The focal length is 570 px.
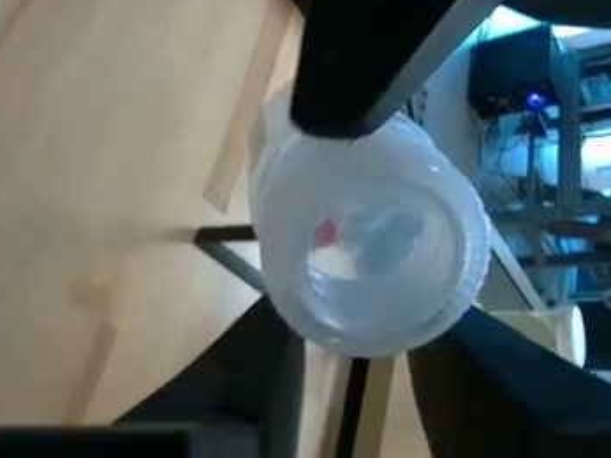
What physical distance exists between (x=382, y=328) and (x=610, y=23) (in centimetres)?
8.0

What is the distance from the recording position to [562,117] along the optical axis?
3.210 m

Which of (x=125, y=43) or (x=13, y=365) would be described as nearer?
(x=13, y=365)

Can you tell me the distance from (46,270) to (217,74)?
173 millimetres

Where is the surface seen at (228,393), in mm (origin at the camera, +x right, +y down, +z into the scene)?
(-9, 18, 64)

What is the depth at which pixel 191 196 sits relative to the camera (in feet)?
1.129

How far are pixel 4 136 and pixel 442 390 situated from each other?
0.783 feet

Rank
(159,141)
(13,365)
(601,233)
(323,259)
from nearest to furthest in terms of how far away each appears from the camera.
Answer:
(323,259) → (13,365) → (159,141) → (601,233)

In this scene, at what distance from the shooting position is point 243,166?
0.386m

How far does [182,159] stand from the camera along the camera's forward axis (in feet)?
1.120

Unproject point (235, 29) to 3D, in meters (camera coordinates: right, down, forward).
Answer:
(-0.049, -0.140, 0.393)

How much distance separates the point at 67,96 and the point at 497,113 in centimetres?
340.3

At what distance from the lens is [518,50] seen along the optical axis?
3431mm

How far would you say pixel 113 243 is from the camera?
297 millimetres

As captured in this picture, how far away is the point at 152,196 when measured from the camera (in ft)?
1.051

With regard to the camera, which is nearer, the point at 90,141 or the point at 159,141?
the point at 90,141

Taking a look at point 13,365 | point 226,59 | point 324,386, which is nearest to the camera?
point 13,365

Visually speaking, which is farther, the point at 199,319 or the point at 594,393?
the point at 199,319

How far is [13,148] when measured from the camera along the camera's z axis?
259 mm

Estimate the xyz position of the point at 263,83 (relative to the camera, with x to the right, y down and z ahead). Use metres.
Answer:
(-0.031, -0.106, 0.413)

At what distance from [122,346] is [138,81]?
14.5 centimetres

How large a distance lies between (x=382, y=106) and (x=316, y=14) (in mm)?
13

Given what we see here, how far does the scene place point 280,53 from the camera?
0.433 m
